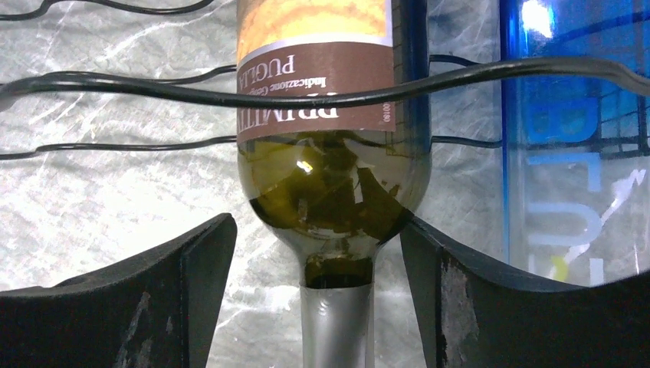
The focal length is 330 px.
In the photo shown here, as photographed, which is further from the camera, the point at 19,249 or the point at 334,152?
the point at 19,249

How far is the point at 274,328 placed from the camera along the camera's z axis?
183mm

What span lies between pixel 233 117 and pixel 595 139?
195mm

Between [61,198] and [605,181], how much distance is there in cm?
30.3

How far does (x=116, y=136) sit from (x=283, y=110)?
144 mm

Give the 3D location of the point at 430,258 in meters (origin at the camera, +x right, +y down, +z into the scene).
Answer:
(0.032, 0.024, 0.107)

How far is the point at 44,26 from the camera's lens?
193mm

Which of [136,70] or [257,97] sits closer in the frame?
[257,97]

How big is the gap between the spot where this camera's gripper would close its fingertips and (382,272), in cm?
5.5

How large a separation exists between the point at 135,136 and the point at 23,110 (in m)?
0.071

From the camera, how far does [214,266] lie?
12.3 cm

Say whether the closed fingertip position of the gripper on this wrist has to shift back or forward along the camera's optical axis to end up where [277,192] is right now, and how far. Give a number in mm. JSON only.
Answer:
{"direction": "back", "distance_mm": 45}

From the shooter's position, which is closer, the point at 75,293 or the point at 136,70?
the point at 75,293

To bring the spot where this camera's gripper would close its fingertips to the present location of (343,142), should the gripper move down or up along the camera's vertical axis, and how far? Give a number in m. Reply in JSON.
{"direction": "up", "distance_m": 0.030}

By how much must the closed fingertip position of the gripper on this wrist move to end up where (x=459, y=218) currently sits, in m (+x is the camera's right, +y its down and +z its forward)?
(0.075, 0.001, 0.029)

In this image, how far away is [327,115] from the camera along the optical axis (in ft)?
0.314

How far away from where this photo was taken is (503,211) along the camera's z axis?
6.97 inches

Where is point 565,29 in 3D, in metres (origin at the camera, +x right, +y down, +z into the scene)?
(0.123, -0.080, 0.172)

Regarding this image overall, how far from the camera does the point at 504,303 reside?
6.2 centimetres

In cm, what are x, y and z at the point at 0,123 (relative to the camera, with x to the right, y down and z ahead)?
(-19.5, -3.5, 19.4)

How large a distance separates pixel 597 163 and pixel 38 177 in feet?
1.027

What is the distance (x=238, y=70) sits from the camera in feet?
0.375

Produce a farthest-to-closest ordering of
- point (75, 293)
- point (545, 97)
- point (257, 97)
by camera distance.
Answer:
point (545, 97)
point (257, 97)
point (75, 293)

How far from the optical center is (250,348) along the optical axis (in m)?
0.184

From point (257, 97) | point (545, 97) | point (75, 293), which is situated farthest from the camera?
point (545, 97)

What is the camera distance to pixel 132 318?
0.242ft

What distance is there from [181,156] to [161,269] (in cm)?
11.6
